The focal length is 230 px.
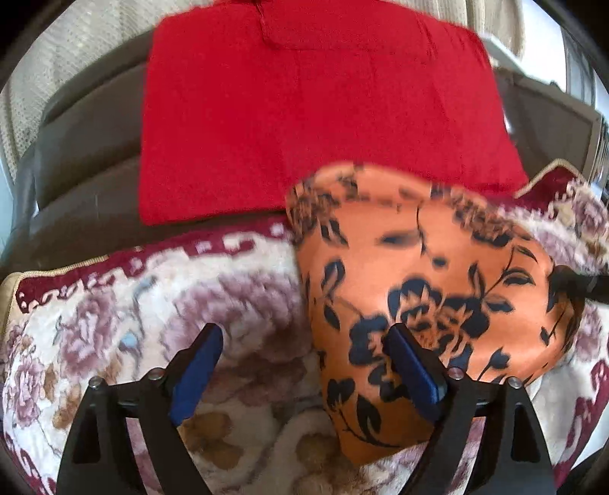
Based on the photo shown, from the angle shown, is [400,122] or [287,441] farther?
[400,122]

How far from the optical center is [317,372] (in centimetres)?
18.9

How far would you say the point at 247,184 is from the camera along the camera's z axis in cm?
37.0

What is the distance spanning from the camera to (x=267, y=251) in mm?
298

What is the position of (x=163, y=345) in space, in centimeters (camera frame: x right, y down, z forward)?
(-14.2, 8.5, 19.6)

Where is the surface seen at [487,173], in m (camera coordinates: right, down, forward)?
(0.450, -0.215, 0.406)

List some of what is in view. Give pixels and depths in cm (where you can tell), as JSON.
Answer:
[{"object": "dark sofa seat", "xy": [87, 152]}, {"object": "folded red garment", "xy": [312, 114], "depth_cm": 36.3}, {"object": "floral blanket", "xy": [160, 304], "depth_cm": 23.4}]

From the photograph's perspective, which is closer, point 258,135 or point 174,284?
point 174,284

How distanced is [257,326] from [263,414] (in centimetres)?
8.9

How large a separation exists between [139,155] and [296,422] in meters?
0.51

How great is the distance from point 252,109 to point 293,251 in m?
0.28

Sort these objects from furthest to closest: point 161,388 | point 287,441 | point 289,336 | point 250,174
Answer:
point 250,174, point 289,336, point 287,441, point 161,388

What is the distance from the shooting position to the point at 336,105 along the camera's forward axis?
361 millimetres

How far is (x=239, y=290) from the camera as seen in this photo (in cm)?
25.6

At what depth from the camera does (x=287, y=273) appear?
0.27 m

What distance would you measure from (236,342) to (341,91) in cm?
45.1

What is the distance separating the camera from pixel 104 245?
0.35 metres

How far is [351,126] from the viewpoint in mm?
369
